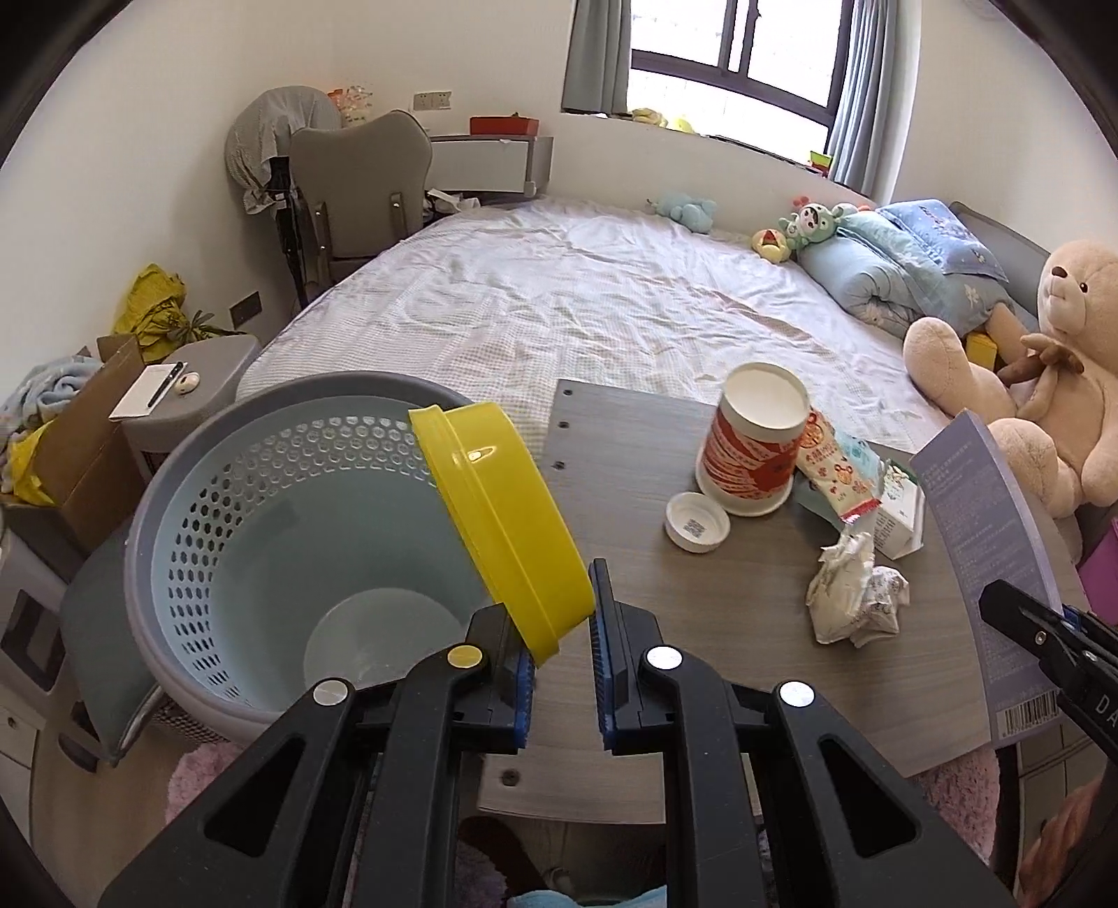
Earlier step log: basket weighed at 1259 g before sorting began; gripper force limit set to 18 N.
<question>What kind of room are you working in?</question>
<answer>A bedroom</answer>
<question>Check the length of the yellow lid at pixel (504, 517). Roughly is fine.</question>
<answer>Probably 52 mm.</answer>
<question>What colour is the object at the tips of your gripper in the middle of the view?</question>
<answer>Yellow</answer>
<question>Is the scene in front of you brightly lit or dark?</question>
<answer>Brightly lit</answer>
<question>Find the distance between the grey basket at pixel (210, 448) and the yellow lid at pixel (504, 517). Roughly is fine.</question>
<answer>I get 292 mm.</answer>
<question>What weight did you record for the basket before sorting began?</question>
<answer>The basket's recorded weight was 1259 g.</answer>
